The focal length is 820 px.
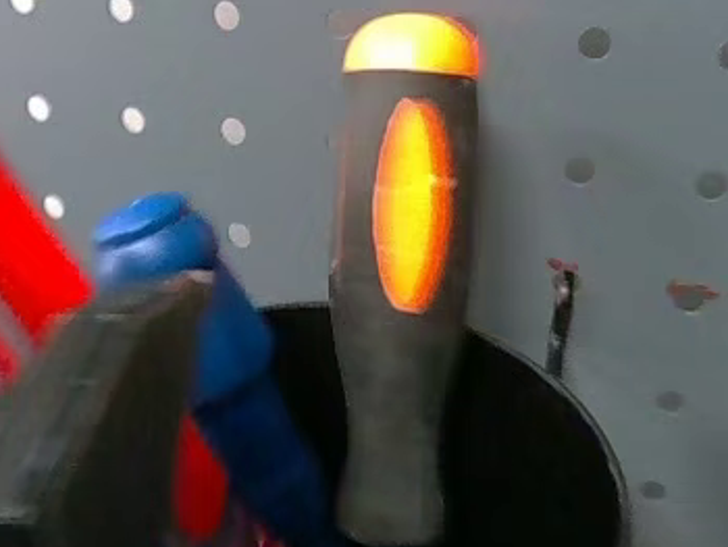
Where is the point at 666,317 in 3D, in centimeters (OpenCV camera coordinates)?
(6.3, 0.9, 16.9)

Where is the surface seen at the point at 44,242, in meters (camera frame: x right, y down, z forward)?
(-0.043, -0.004, 0.115)

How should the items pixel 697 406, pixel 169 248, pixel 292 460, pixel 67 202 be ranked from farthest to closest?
pixel 67 202 → pixel 697 406 → pixel 292 460 → pixel 169 248

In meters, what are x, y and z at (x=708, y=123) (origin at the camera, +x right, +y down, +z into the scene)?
(0.065, -0.028, 0.150)

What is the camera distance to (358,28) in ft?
0.544

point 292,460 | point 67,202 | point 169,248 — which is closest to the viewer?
point 169,248

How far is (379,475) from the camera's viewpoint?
14.4 cm

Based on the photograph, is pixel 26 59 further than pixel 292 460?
Yes

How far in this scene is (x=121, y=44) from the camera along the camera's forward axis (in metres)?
0.184

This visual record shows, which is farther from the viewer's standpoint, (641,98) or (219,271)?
(641,98)

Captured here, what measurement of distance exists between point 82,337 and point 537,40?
0.107m

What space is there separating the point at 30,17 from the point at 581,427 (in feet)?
0.490

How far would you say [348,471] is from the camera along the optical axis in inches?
5.84

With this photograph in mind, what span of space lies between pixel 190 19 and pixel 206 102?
1.8 cm

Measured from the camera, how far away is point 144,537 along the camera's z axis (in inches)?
3.24

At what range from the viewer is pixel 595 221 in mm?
165

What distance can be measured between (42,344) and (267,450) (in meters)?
0.059

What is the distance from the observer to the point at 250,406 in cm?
13.2

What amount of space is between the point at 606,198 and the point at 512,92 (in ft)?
0.093

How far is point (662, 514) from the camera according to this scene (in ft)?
0.621

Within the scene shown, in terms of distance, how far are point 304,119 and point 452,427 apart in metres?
0.073

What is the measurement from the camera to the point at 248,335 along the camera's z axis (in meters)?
0.126

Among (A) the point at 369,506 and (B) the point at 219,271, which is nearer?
(B) the point at 219,271
